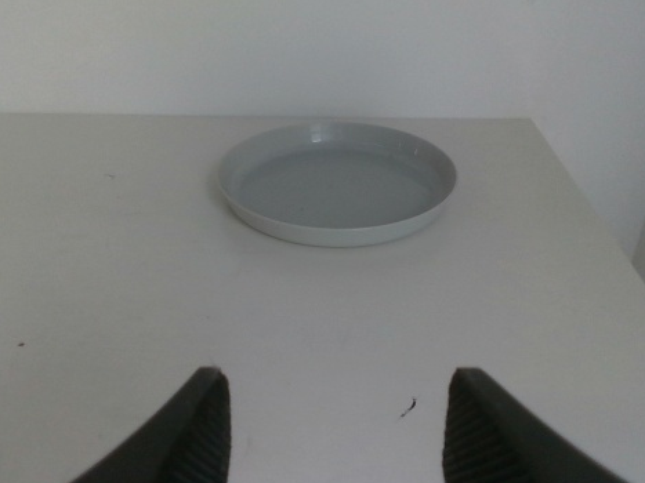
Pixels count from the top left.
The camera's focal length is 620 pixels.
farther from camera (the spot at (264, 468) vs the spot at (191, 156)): The spot at (191, 156).
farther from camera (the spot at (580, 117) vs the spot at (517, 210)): The spot at (580, 117).
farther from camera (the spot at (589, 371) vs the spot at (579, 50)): The spot at (579, 50).
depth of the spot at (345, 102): 25 inches.
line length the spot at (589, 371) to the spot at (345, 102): 15 inches.
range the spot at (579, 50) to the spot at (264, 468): 20 inches.
